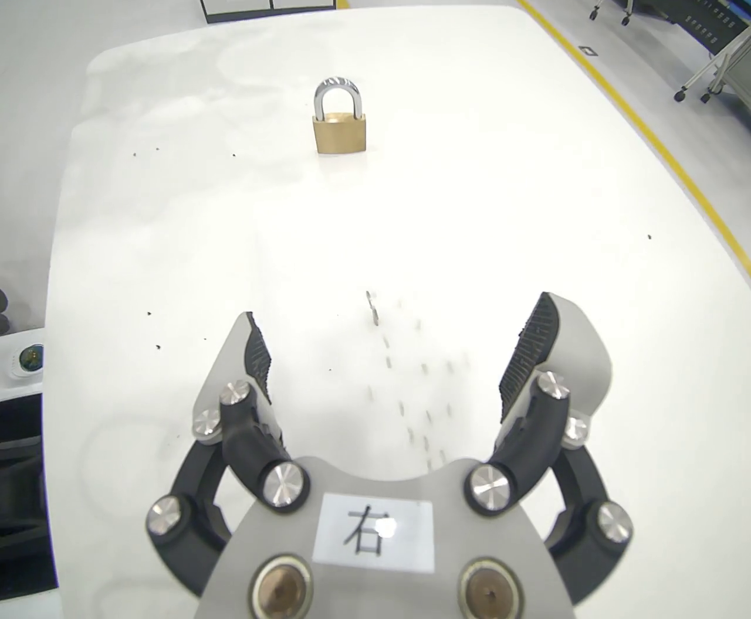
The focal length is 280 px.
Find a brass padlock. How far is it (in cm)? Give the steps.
Pixel: (340, 132)
Edges: (314, 115), (364, 115)
Apparent span = 364 - 314 = 50 px
Actual span ≈ 4.2 cm
Depth = focal length × actual span / apparent span = 280 × 4.2 / 50 = 23.5 cm
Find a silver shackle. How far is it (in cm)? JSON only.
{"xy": [332, 82], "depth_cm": 22.1}
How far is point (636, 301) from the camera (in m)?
0.214
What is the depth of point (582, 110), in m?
0.297
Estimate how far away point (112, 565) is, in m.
0.138
